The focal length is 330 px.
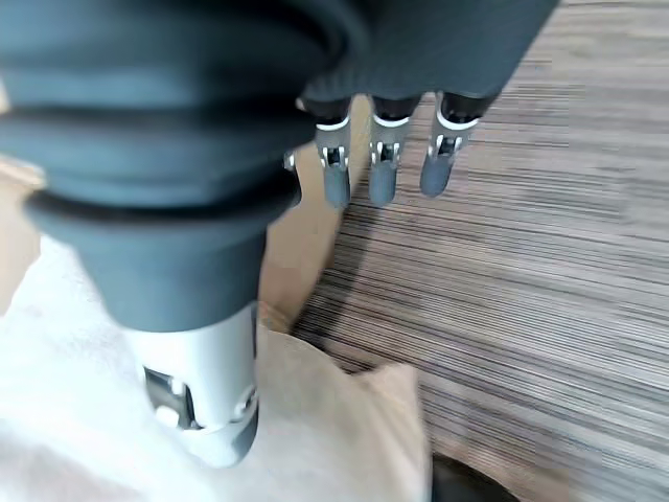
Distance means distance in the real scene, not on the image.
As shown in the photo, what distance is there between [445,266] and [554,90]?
35.8 centimetres

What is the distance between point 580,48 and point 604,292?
44.2 cm

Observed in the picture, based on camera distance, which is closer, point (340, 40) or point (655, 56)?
point (340, 40)

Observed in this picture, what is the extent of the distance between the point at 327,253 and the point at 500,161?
0.30m

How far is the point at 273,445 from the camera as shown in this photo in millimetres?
165

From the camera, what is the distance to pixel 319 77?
2.56 inches

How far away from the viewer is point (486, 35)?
0.06 meters

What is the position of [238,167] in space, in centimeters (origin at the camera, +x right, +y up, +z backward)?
(-1.2, 1.4, -4.8)

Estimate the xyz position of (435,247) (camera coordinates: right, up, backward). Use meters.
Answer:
(0.169, 0.028, -0.482)

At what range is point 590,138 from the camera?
0.49 m

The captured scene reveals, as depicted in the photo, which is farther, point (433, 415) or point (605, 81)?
point (605, 81)

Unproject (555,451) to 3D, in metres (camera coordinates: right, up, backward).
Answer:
(0.251, -0.197, -0.351)

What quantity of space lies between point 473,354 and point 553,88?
0.46m

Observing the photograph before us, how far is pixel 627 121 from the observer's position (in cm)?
48.4

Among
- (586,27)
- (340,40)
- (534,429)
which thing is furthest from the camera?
(586,27)

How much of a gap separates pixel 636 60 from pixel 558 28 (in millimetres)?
140

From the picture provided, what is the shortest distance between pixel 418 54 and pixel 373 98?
0.212 feet

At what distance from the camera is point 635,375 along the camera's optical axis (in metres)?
0.36

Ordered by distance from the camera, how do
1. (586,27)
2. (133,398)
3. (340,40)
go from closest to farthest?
(340,40) → (133,398) → (586,27)

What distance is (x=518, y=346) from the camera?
1.312ft

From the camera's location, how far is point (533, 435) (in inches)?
14.24

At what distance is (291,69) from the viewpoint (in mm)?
52

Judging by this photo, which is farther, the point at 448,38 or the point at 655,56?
the point at 655,56
